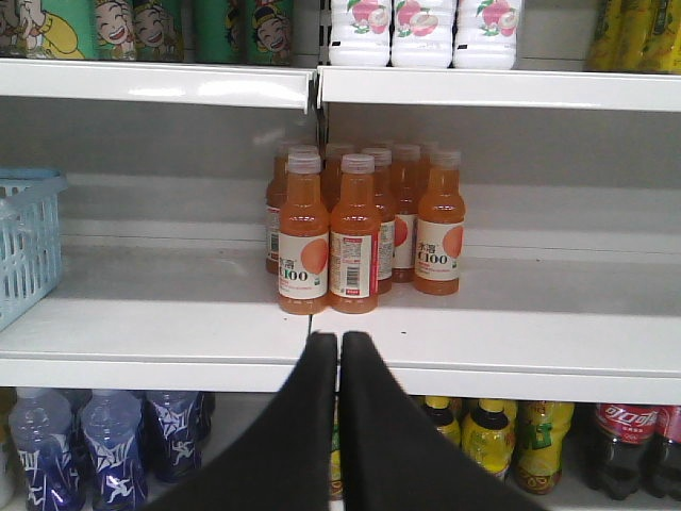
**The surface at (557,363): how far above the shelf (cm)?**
0.0 centimetres

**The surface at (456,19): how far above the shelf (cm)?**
34.6 centimetres

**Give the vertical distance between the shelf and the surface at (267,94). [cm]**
27.4 centimetres

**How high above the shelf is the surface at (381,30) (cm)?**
33.3 centimetres

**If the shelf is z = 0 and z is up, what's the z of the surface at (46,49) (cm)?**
30.4 centimetres

